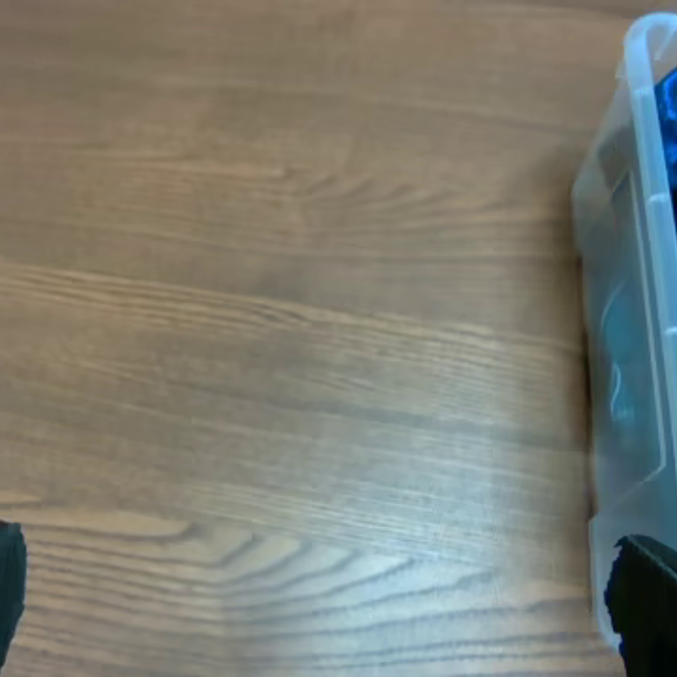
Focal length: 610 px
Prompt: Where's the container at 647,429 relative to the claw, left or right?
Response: right

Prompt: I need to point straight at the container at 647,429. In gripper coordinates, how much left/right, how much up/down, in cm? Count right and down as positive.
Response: 16.9, 10.4

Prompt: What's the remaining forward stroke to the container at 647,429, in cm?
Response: 18.6

